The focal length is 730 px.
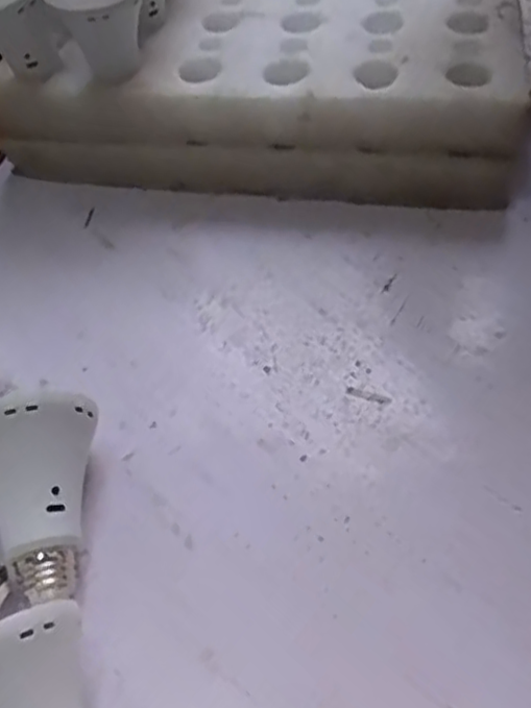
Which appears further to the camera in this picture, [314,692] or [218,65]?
[218,65]

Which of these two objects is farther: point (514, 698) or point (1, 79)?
point (1, 79)

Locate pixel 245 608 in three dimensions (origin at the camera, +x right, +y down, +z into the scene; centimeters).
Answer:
(-0.9, 11.0, 33.1)

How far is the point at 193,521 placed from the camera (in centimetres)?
35.9

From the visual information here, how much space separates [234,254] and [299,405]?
0.409 feet

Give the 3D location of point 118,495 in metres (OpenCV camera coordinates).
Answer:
(-0.073, 0.070, 0.370)

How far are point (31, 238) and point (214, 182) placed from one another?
0.432 ft

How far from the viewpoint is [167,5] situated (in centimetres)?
53.4

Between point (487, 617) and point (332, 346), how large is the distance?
16.1cm

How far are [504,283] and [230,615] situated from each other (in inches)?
9.57

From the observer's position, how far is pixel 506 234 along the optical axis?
18.38 inches

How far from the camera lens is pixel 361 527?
35.2 centimetres

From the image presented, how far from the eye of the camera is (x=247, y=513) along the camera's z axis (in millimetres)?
360

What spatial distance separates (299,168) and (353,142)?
4.2 centimetres

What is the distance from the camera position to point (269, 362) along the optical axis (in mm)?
417

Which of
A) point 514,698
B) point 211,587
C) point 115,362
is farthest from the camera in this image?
point 115,362

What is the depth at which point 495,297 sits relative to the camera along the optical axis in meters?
0.427

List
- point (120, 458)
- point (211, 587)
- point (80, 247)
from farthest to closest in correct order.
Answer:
point (80, 247), point (120, 458), point (211, 587)

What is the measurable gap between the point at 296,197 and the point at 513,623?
0.981 ft

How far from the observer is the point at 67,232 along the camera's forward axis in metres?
0.498

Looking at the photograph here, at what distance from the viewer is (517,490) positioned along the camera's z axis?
0.358 m

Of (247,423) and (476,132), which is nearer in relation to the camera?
(247,423)

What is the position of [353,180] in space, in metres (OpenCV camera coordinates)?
(0.059, -0.116, 0.486)
